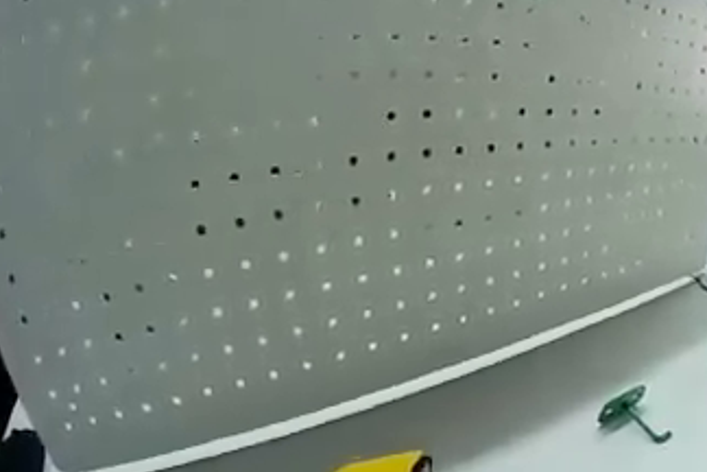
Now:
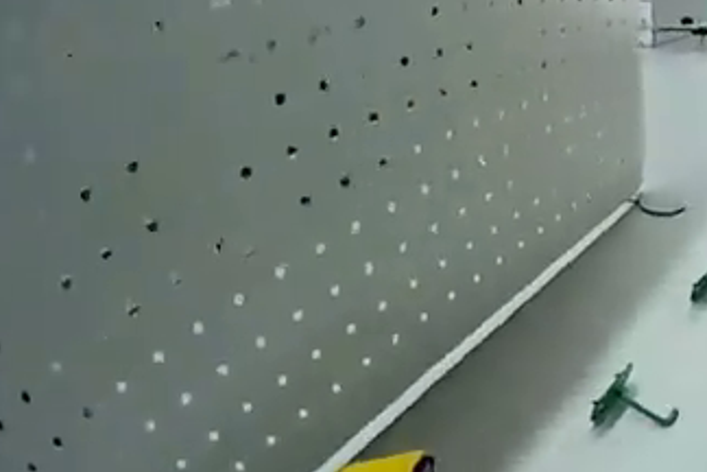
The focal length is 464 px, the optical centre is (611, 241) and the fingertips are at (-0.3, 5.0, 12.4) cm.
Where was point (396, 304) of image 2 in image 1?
[442, 300]
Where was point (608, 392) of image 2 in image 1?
[618, 401]
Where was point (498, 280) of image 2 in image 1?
[535, 311]
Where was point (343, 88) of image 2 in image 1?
[445, 121]
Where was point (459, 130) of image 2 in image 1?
[531, 177]
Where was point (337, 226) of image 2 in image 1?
[410, 223]
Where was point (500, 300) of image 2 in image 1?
[535, 329]
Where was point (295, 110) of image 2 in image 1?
[402, 128]
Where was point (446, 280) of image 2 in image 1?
[488, 296]
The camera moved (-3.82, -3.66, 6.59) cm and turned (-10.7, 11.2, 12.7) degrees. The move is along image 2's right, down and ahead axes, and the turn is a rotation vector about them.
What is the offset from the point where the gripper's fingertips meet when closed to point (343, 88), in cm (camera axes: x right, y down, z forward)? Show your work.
Same point in image 1: (445, 121)
Lens distortion: too large to triangulate
Estimated depth ≈ 19.2 cm
Right of the camera ≈ -13.2 cm
Down from the camera ≈ -7.5 cm
From the fingertips = (right, down, depth) − fingertips = (-13.2, -7.5, 19.2) − (-0.3, 5.0, 12.4) = (-12.9, -12.5, 6.8) cm
Is that point where the fingertips would close? no
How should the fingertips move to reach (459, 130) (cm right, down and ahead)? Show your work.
Same point in image 1: (531, 177)
Lens distortion: too large to triangulate
Estimated depth ≈ 27.1 cm
Right of the camera ≈ -9.5 cm
Down from the camera ≈ -6.9 cm
From the fingertips = (right, down, depth) − fingertips = (-9.5, -6.9, 27.1) − (-0.3, 5.0, 12.4) = (-9.2, -11.9, 14.7) cm
Is that point where the fingertips would close? no
